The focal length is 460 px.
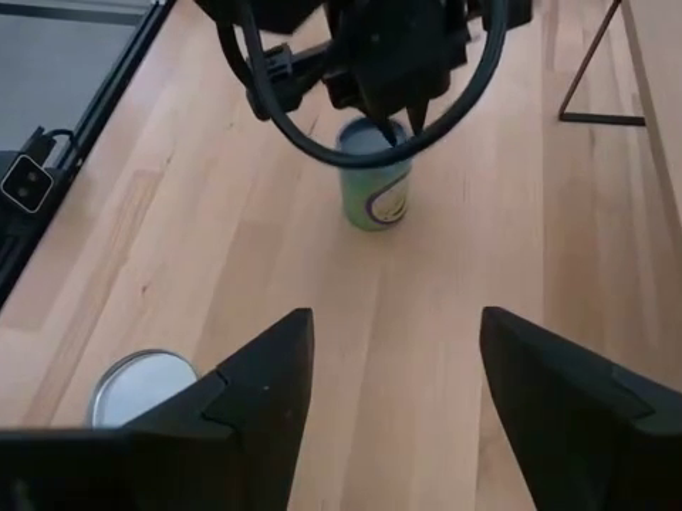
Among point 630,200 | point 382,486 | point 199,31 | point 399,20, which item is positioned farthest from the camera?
point 199,31

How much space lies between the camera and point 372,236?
1.391ft

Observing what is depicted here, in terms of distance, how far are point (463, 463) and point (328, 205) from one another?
9.89 inches

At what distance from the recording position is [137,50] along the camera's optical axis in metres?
0.566

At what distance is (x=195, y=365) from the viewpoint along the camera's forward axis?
38.2 cm

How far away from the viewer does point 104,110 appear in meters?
0.522

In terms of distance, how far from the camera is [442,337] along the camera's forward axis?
376 millimetres

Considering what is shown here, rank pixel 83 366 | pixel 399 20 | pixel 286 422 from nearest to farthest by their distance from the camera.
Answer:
pixel 286 422 < pixel 399 20 < pixel 83 366

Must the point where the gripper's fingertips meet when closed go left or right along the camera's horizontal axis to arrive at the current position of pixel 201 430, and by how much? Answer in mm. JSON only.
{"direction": "left", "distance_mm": 32}

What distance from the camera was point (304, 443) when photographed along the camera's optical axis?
347mm

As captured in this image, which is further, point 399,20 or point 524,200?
point 524,200

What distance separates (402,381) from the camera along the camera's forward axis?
362 millimetres

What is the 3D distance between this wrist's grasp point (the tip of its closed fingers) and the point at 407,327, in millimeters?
280

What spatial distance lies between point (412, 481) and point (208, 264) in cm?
25.1

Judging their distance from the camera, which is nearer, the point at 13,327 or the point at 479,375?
the point at 479,375

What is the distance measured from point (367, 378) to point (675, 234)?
232 mm

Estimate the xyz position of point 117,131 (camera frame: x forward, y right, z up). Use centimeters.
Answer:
(51.0, -24.4, 13.6)

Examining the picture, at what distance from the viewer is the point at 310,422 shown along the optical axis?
354 millimetres

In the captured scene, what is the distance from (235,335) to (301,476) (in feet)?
0.407

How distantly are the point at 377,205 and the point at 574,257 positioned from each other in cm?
18.2

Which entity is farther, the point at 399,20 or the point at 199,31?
the point at 199,31

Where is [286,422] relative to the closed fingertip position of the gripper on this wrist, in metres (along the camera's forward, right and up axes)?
(-0.029, -0.024, -0.011)

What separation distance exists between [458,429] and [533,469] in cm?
28.2

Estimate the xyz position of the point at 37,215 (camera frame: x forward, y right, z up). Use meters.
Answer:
(0.451, -0.291, 0.039)

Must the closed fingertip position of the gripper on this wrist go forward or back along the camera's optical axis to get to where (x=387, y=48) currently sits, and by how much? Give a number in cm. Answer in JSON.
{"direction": "forward", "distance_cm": 12.6}

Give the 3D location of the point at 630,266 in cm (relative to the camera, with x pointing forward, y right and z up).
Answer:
(39.0, 25.4, -0.9)

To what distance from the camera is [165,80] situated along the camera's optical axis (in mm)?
542
